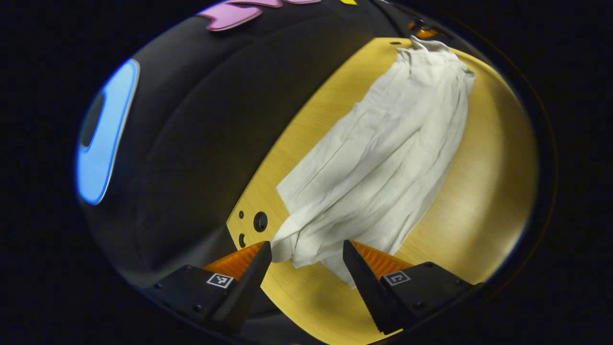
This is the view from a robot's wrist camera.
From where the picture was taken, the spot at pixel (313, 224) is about 230mm away.
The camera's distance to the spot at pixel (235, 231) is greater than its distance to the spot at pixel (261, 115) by 81mm.
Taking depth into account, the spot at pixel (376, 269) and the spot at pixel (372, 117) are 265mm apart.
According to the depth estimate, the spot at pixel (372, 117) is 246mm from the camera.
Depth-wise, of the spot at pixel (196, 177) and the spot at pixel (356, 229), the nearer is the spot at pixel (356, 229).
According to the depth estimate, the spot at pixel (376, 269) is 80mm from the camera.
